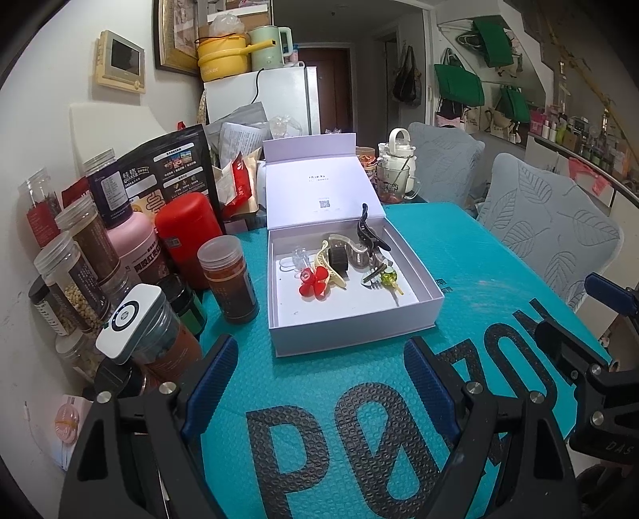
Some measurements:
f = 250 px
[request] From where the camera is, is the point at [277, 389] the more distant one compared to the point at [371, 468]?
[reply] yep
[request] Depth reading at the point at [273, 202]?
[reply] approximately 46.4 cm
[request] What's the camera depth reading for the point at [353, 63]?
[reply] approximately 272.0 cm
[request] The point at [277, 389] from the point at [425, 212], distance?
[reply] approximately 51.1 cm
